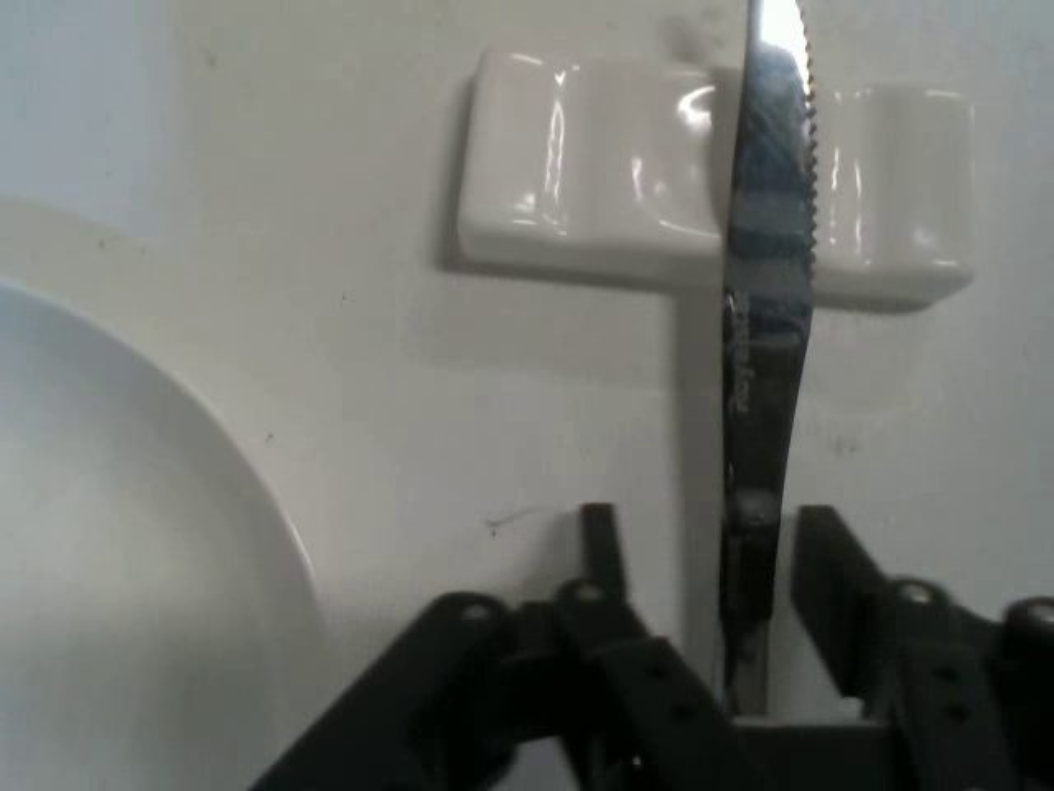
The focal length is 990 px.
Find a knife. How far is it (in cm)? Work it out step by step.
Pixel: (766, 312)
Edge pixels: (723, 355), (804, 357)
Size in the image = √((804 - 723)² + (357 - 355)²) = 81 px
True size ≈ 1.6 cm
Distance from the camera = focal length × true size / size in the image = 990 × 1.6 / 81 = 19.6 cm
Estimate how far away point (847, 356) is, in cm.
21.6
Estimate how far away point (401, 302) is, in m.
0.21
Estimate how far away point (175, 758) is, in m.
0.20
